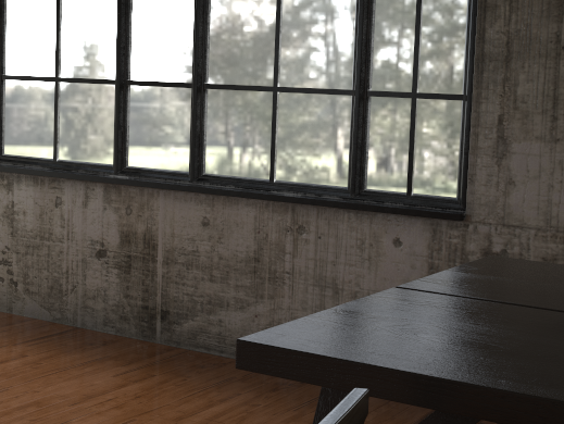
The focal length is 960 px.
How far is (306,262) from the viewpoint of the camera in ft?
17.8

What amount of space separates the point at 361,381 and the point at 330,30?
141 inches

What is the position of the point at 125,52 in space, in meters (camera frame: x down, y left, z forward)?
(-1.00, 0.98, 6.16)

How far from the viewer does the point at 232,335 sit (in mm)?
5767

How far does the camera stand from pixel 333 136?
5.40m

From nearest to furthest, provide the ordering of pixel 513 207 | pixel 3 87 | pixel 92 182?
1. pixel 513 207
2. pixel 92 182
3. pixel 3 87

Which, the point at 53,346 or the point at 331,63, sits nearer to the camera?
the point at 331,63

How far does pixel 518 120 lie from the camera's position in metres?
4.70

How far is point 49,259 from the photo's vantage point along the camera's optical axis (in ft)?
21.4

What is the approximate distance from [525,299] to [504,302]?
9 cm

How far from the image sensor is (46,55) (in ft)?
21.5

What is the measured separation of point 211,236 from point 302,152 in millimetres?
770

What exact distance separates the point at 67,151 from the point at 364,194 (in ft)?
7.35

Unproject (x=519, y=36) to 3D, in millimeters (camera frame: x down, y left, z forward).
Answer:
(-868, -1175, 4659)

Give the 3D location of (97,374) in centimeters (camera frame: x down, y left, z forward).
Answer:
(88, 100, 539)

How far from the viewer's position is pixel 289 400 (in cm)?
500

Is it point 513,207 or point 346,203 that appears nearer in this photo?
point 513,207

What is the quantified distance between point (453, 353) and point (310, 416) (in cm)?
272

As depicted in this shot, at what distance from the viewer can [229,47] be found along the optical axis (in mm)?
5741

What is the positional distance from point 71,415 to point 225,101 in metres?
2.06

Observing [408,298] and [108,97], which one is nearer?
[408,298]

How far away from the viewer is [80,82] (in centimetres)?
640

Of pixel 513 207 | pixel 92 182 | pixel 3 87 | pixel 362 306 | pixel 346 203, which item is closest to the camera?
pixel 362 306
